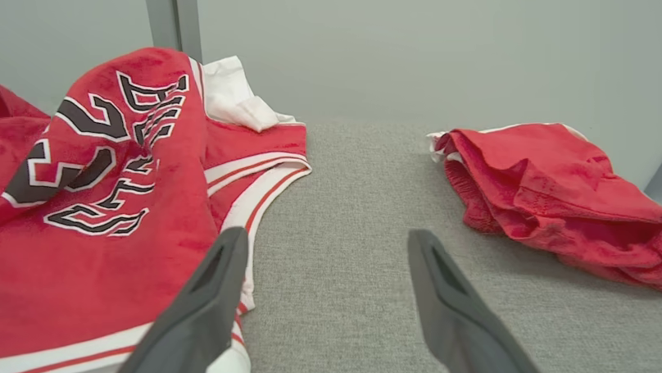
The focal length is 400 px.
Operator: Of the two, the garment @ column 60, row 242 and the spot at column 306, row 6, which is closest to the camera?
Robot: The garment @ column 60, row 242.
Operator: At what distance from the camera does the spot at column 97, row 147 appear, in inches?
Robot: ~10.1 in.
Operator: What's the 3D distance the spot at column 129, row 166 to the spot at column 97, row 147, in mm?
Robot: ~28 mm.
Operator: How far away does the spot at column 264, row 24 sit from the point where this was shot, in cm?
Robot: ~66.0 cm.
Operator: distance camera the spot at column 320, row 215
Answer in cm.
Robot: ~28.2 cm.
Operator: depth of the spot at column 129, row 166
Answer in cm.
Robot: ~28.2 cm.
